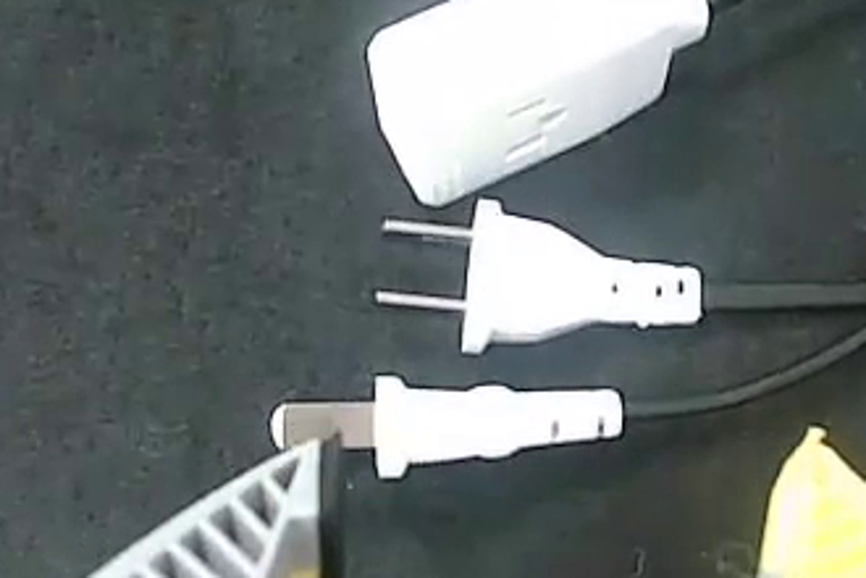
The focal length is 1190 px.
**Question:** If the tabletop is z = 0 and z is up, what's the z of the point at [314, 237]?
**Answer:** 0 millimeters

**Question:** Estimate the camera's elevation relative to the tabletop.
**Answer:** 189 millimeters

